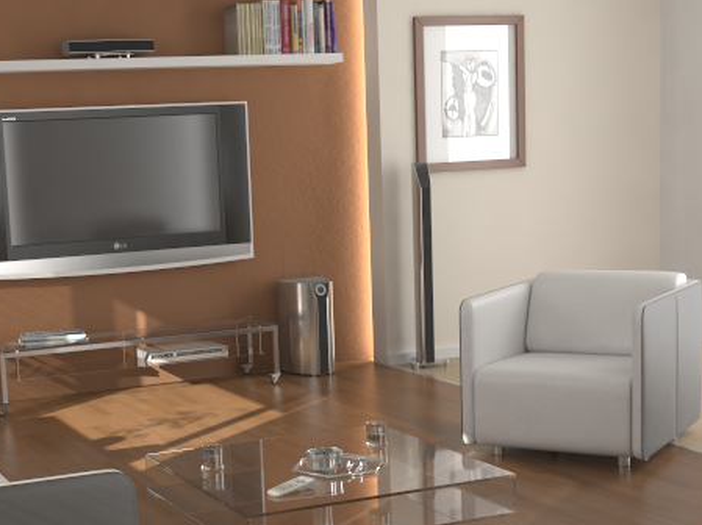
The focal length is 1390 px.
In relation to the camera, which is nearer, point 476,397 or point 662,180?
point 476,397

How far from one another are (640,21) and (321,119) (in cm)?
214

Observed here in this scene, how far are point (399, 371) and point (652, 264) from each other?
2.02 metres

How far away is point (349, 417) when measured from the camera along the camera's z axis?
6665 millimetres

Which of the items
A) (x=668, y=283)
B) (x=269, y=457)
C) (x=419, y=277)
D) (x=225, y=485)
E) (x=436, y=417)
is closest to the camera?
(x=225, y=485)

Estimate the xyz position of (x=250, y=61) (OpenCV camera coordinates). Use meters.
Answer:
(-0.55, -1.10, 7.71)

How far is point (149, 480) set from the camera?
4.66 meters

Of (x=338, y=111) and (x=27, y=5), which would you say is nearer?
(x=27, y=5)

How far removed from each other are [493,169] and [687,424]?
279cm

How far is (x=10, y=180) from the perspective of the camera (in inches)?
285

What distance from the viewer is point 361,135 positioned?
826cm

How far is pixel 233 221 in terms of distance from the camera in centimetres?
783

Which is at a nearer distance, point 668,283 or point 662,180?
point 668,283

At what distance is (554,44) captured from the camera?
8.53 meters

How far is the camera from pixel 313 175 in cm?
814

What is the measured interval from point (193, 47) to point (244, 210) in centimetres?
94

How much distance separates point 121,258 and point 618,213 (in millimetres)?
3192

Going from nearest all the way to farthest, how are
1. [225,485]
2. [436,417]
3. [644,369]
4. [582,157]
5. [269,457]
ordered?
[225,485] → [269,457] → [644,369] → [436,417] → [582,157]

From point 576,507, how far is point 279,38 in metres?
3.73

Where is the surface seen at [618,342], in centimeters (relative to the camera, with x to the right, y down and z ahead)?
(113, 35, 601)

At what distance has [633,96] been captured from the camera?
8821mm

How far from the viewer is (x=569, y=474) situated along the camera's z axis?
215 inches

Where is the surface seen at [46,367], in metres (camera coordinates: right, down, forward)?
(-1.64, 0.56, 7.34)
